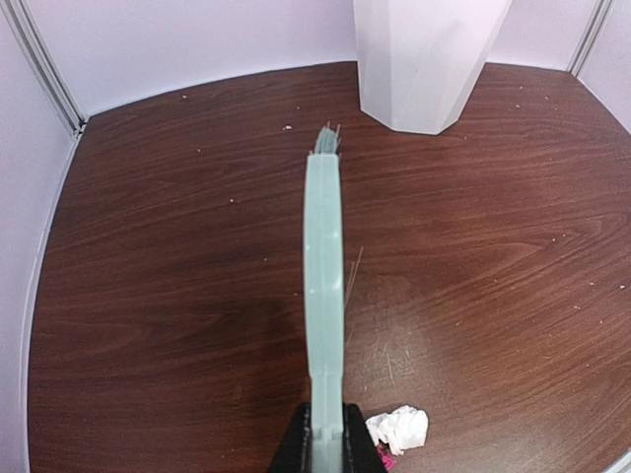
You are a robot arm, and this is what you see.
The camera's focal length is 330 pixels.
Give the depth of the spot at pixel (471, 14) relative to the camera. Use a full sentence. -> The camera sees the spot at pixel (471, 14) at a depth of 0.264 meters.
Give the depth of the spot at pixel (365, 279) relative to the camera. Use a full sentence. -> The camera sees the spot at pixel (365, 279) at a depth of 0.322 meters.
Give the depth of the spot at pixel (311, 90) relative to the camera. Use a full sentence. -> The camera sees the spot at pixel (311, 90) at a depth of 0.491 meters.
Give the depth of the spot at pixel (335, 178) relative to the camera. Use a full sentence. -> The camera sees the spot at pixel (335, 178) at a depth of 0.096 meters.
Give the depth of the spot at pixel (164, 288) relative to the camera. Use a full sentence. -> The camera sees the spot at pixel (164, 288) at a depth of 0.314 meters.
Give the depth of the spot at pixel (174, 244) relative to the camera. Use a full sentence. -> The camera sees the spot at pixel (174, 244) at a depth of 0.341 meters.
